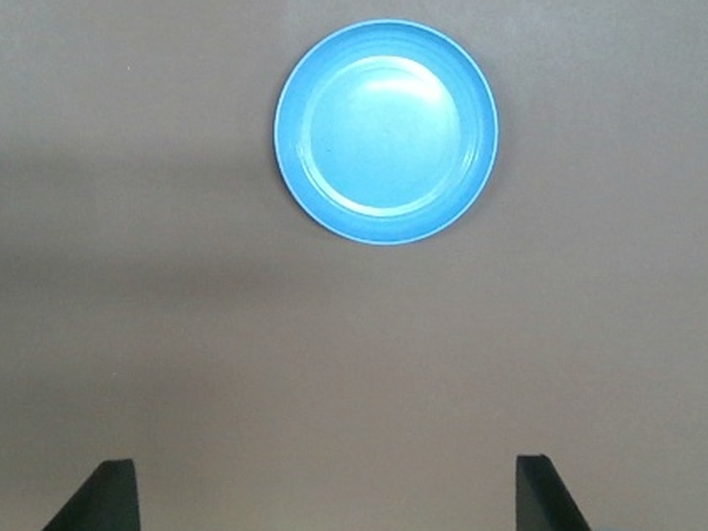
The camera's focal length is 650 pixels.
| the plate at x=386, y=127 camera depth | 0.579 metres. |
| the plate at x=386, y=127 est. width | 0.197 metres. |
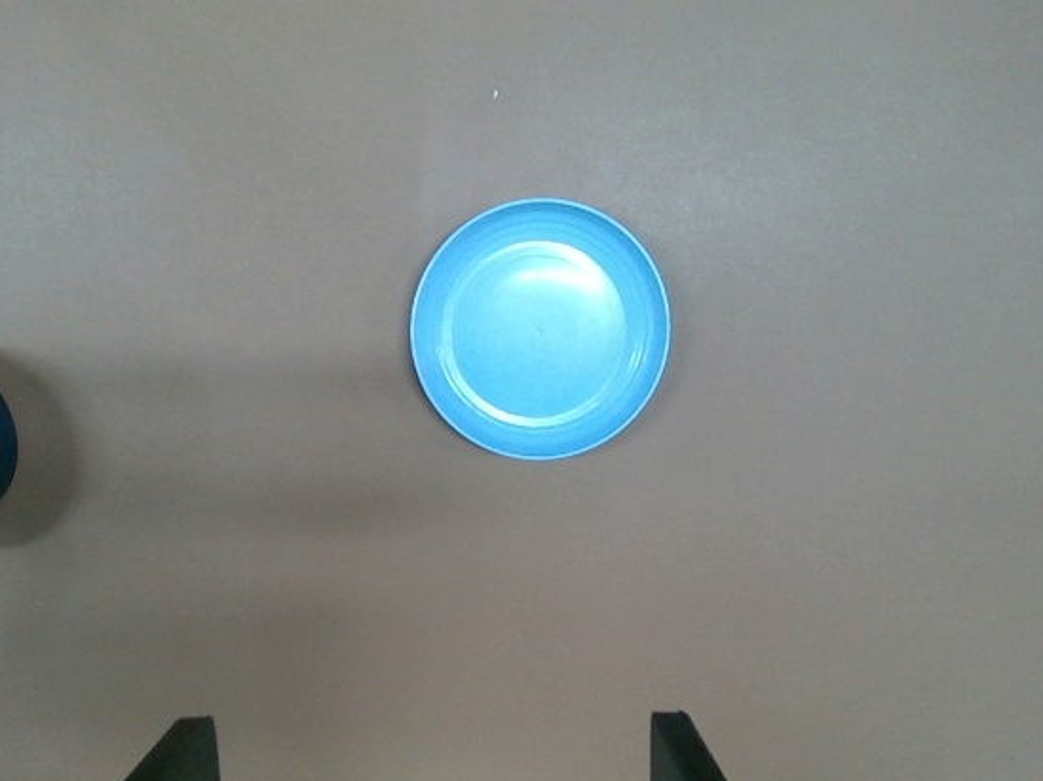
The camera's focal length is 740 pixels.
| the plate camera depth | 0.569 metres. |
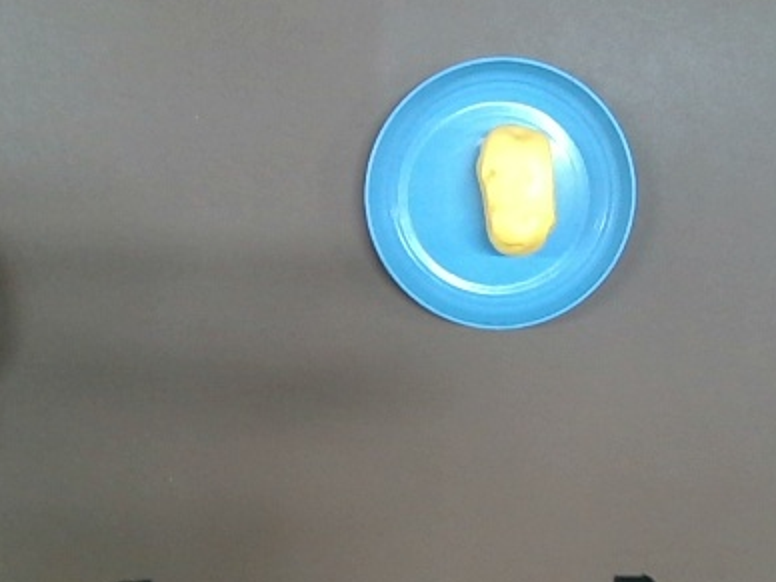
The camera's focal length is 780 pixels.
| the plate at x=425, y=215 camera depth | 0.583 metres. |
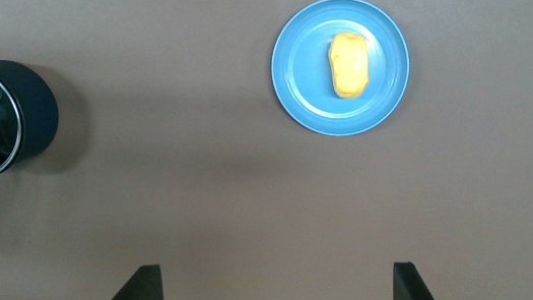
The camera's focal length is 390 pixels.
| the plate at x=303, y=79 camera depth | 0.582 metres. |
